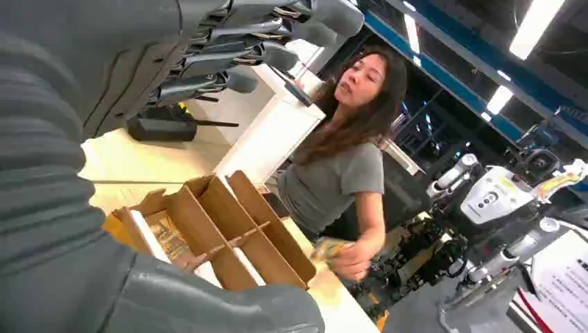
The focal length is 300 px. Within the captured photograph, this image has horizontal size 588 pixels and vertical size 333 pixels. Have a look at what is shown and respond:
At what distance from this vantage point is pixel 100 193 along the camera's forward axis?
1.420 ft

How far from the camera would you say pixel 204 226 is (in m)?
0.390

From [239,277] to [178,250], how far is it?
8.9 cm

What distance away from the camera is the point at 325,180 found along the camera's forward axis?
2.974 ft

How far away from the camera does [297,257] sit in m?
0.446

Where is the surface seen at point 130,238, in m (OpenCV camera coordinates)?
(-0.199, 0.078, 0.345)

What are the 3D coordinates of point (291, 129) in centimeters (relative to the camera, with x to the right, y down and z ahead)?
(-2.2, -9.7, 68.3)

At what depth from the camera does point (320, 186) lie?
3.004 ft

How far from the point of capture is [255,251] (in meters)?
0.419

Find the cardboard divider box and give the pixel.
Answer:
(222, 229)

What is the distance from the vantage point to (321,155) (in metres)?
0.913

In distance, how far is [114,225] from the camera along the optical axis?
0.345 m
